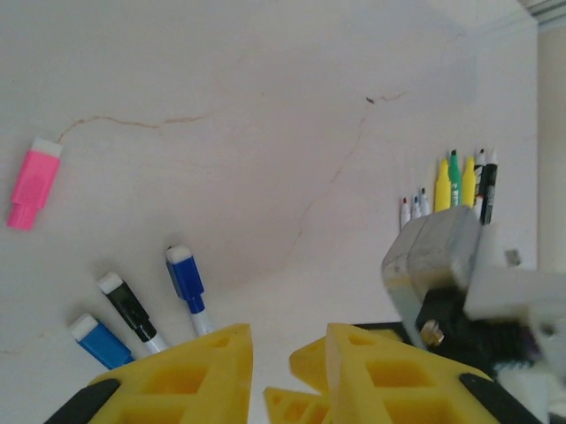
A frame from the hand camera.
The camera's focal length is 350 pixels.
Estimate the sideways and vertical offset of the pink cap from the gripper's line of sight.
Left by 11.2 centimeters; up by 1.5 centimeters.
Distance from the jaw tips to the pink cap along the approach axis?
7.2 centimeters.
